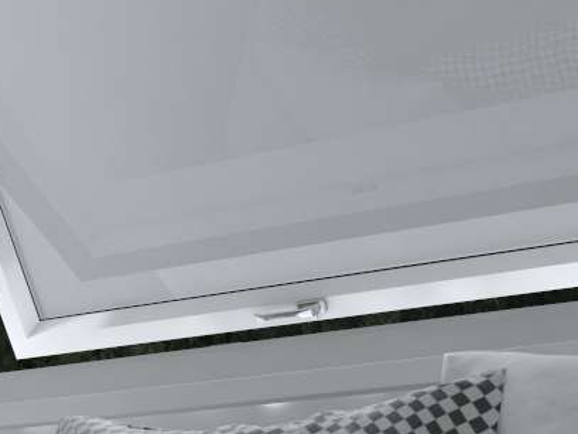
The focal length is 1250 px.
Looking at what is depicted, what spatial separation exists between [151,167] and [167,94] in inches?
5.7

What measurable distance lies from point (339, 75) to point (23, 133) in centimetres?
63

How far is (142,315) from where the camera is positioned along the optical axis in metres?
2.33

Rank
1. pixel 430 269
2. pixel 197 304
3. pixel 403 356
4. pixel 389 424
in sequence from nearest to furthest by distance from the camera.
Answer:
pixel 389 424
pixel 403 356
pixel 430 269
pixel 197 304

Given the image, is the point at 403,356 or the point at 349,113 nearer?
the point at 403,356

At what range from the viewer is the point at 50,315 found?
2.43m

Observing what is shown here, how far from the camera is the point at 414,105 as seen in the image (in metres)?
2.04

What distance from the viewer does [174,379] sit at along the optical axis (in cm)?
185

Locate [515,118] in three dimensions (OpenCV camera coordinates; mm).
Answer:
(350, -154, 1995)

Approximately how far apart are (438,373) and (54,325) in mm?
1138

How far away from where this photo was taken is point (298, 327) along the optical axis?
6440 mm

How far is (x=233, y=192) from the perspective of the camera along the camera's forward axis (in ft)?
7.23

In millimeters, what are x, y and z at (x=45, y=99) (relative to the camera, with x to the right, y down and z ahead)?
(-444, -215, 2265)

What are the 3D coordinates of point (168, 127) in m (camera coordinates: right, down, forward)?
(-0.21, -0.16, 2.20)

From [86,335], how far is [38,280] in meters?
0.15

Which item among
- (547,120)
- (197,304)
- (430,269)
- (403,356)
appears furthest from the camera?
(197,304)

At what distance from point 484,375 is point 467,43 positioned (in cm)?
90

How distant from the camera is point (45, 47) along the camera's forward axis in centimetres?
223

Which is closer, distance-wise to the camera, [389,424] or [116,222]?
[389,424]

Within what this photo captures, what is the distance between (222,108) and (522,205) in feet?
1.73

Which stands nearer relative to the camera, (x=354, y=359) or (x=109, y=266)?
(x=354, y=359)

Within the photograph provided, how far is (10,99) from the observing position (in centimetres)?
229

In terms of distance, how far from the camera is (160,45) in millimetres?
2153
